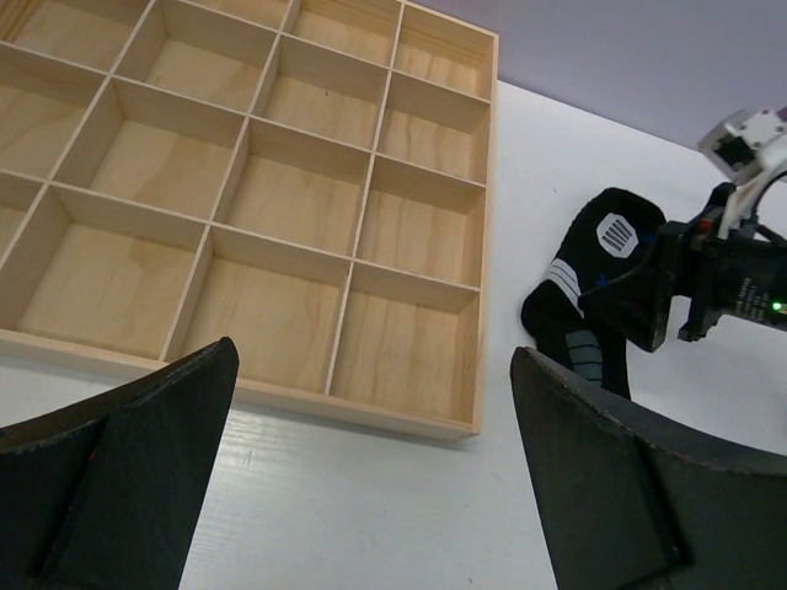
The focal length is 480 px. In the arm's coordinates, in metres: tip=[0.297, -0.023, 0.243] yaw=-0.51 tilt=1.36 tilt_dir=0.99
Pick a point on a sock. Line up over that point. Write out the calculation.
Sock: pixel (608, 240)
Going straight down, the gripper lands at: (292, 459)
Gap right in the picture ~ 0.297 m
Gap up in the picture ~ 0.228 m
Picture right, in the arm's axes = (cos(yaw), sin(yaw)) = (cos(-0.51), sin(-0.51)) = (0.873, -0.488)
Picture up, in the arm's axes = (-sin(yaw), cos(yaw)) = (0.488, 0.873)
Move = gap right * picture right + gap up * picture up = 0.297 * (0.873, -0.488) + 0.228 * (0.488, 0.873) = (0.371, 0.054) m
Target = tip + move = (0.297, -0.023) + (0.371, 0.054) = (0.668, 0.031) m
Length of the move = sqrt(0.371**2 + 0.054**2) = 0.375 m
Already lined up (within 0.02 m)? 0.375 >= 0.02, so no
